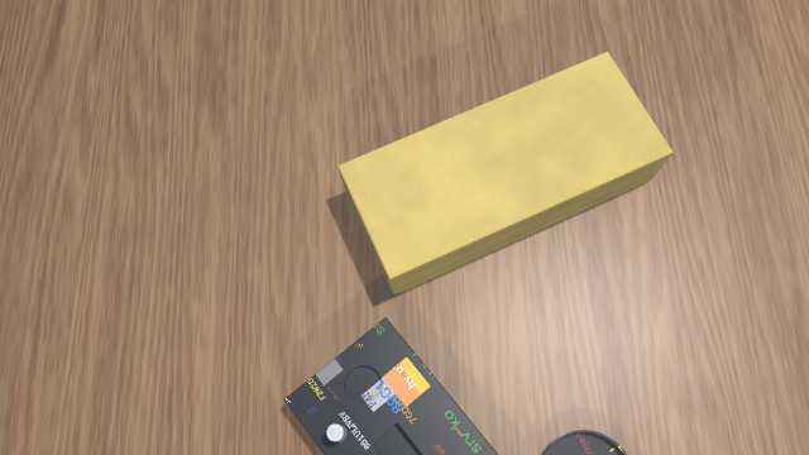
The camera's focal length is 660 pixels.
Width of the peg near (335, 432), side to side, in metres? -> 0.009
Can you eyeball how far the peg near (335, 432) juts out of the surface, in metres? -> 0.015
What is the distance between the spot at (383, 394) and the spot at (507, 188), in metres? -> 0.132
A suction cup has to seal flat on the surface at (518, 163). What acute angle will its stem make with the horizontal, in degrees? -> 90
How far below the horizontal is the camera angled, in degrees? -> 71
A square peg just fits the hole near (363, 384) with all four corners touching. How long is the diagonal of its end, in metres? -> 0.021
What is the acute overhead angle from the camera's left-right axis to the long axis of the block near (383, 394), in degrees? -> 51
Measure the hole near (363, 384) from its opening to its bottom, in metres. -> 0.003
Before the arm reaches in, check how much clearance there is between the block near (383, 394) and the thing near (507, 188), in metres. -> 0.016
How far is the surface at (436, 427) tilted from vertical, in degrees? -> 90
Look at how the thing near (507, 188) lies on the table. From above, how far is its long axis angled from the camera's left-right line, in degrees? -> 24
